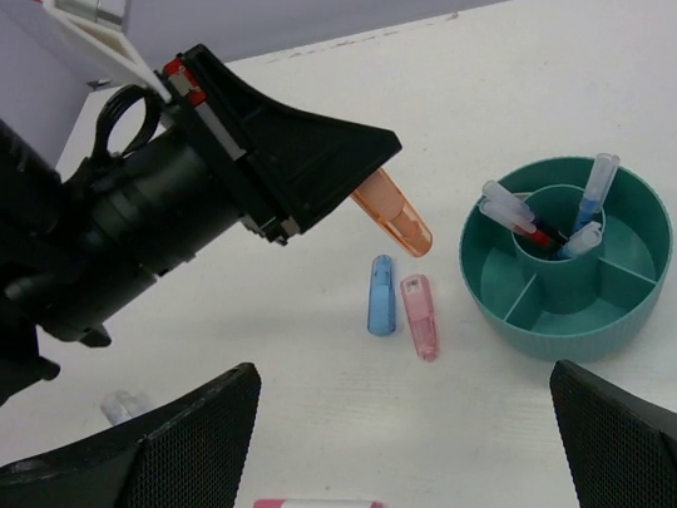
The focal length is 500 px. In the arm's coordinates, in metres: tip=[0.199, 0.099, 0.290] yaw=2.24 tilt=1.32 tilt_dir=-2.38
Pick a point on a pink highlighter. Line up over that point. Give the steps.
Pink highlighter: at (415, 287)
Going straight down, the gripper lands at: (525, 467)
Offset right in the image ~ -0.089 m
Offset up in the image ~ 0.168 m
Image right, in the arm's axes = (cos(yaw), sin(yaw)) = (cos(2.24), sin(2.24)) = (-0.620, 0.784)
Image up, in the arm's axes = (-sin(yaw), cos(yaw)) = (-0.784, -0.620)
Move = offset right * image right + offset up * image up = -0.089 * (-0.620, 0.784) + 0.168 * (-0.784, -0.620) = (-0.077, -0.174) m
Goal = tip + move = (0.199, 0.099) + (-0.077, -0.174) = (0.122, -0.075) m
Length of the move = sqrt((-0.077)**2 + (-0.174)**2) = 0.190 m
Lined up before moving (within 0.02 m)? 0.190 >= 0.02, so no
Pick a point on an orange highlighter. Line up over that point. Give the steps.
Orange highlighter: at (379, 196)
Going straight down, the gripper lands at: (525, 467)
Offset right in the image ~ -0.047 m
Offset up in the image ~ 0.133 m
Image right, in the arm's axes = (cos(yaw), sin(yaw)) = (cos(2.24), sin(2.24)) = (-0.620, 0.784)
Image up, in the arm's axes = (-sin(yaw), cos(yaw)) = (-0.784, -0.620)
Move = offset right * image right + offset up * image up = -0.047 * (-0.620, 0.784) + 0.133 * (-0.784, -0.620) = (-0.075, -0.119) m
Goal = tip + move = (0.199, 0.099) + (-0.075, -0.119) = (0.124, -0.020) m
Length of the move = sqrt((-0.075)**2 + (-0.119)**2) = 0.141 m
Lined up before moving (within 0.02 m)? 0.141 >= 0.02, so no
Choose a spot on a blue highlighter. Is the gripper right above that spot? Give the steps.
Blue highlighter: at (381, 322)
Going straight down, the gripper lands at: (525, 467)
Offset right in the image ~ -0.121 m
Offset up in the image ~ 0.134 m
Image right, in the arm's axes = (cos(yaw), sin(yaw)) = (cos(2.24), sin(2.24)) = (-0.620, 0.784)
Image up, in the arm's axes = (-sin(yaw), cos(yaw)) = (-0.784, -0.620)
Move = offset right * image right + offset up * image up = -0.121 * (-0.620, 0.784) + 0.134 * (-0.784, -0.620) = (-0.030, -0.178) m
Goal = tip + move = (0.199, 0.099) + (-0.030, -0.178) = (0.169, -0.079) m
Length of the move = sqrt((-0.030)**2 + (-0.178)**2) = 0.181 m
Lined up (within 0.02 m)? 0.181 >= 0.02, so no
